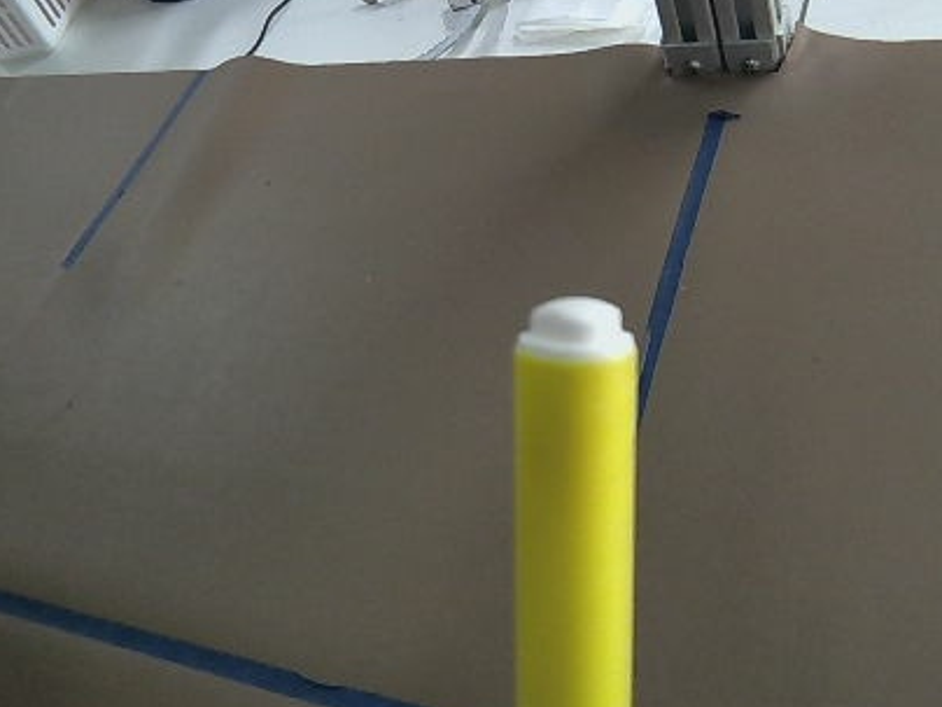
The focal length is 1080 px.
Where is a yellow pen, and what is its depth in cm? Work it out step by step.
Position in the image: (577, 351)
Endpoints: (516, 550), (633, 550)
Span in pixels = 633 - 516 = 117 px
Real span: about 1.4 cm
Depth = focal length * real span / span in pixels = 1080 * 1.4 / 117 = 12.9 cm
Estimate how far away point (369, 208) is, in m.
0.634
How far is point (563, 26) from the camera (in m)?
0.847
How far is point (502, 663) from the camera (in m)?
0.423
